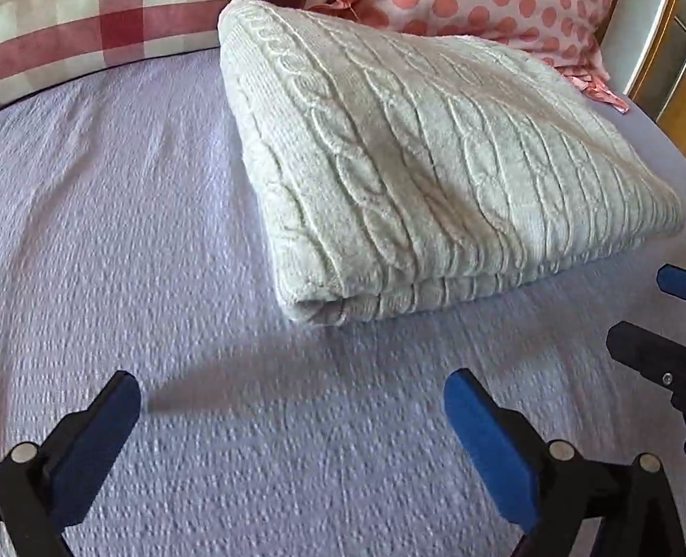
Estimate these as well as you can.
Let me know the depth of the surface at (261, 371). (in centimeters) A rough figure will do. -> About 12 centimeters.
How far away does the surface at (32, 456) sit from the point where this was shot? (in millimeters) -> That's 53 millimeters.
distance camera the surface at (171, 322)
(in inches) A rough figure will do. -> I'd say 5 inches.
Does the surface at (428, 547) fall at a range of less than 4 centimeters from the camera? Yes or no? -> No.
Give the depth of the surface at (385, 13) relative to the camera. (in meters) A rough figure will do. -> The camera is 0.28 meters from the surface at (385, 13).
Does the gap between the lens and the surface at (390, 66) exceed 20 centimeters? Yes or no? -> No.
